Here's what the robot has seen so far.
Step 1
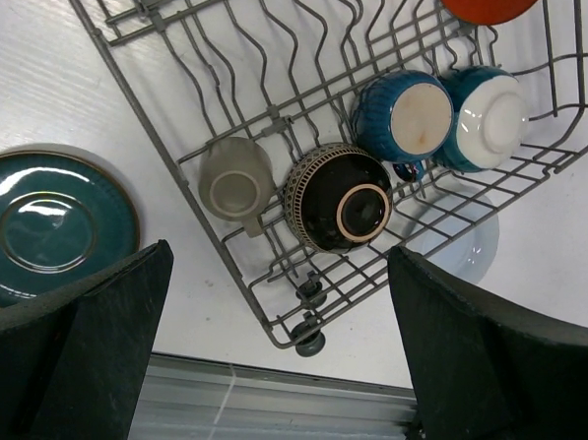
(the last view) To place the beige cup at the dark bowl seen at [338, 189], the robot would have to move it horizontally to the right in the image.
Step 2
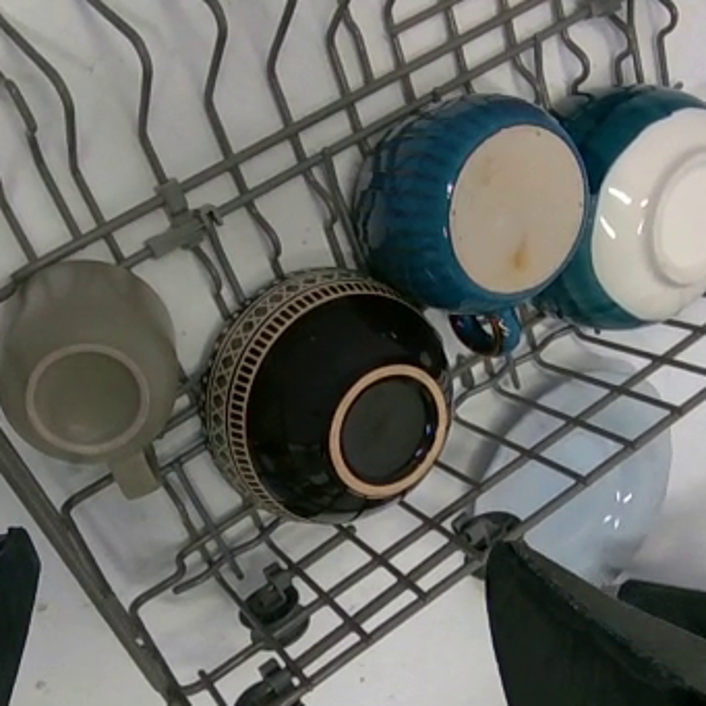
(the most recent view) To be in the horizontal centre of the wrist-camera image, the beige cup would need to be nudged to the right.
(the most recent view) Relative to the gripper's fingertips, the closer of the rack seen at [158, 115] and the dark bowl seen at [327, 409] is the dark bowl.
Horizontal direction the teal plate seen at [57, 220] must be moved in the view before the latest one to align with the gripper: right.
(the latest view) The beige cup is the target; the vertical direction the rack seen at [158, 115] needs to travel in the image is down.
